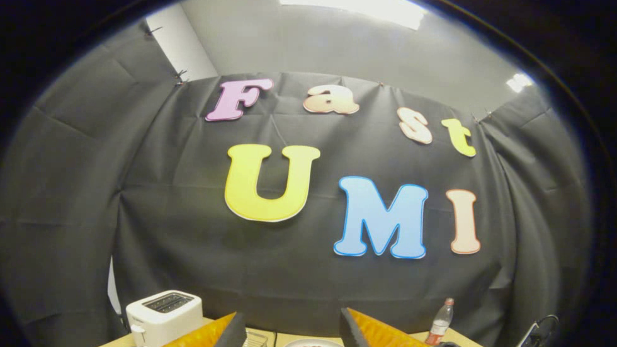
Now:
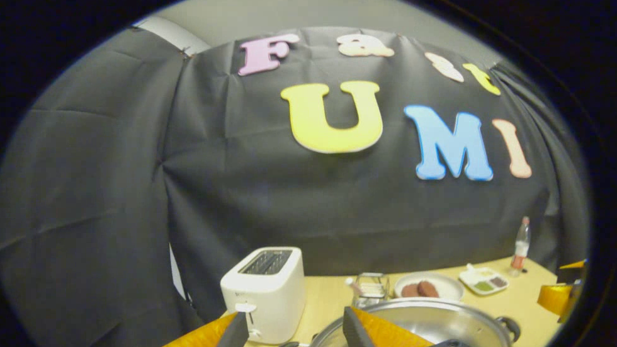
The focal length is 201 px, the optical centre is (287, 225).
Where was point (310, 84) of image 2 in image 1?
[256, 144]
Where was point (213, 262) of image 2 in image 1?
[141, 288]
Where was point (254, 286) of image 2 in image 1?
[147, 317]
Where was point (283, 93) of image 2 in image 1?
[229, 150]
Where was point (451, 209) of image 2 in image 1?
[364, 284]
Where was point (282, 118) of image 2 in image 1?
[221, 177]
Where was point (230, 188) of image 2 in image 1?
[165, 231]
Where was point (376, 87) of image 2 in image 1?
[317, 153]
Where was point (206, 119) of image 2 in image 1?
[165, 161]
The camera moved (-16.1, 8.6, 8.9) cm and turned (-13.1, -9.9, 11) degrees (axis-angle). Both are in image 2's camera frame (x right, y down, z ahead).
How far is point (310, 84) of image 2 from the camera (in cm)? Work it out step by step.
Same point in image 1: (256, 144)
Lens distortion: too large to triangulate
Depth ≈ 55.7 cm
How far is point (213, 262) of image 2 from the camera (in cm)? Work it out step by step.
Same point in image 1: (141, 288)
Lens distortion: too large to triangulate
Depth ≈ 73.9 cm
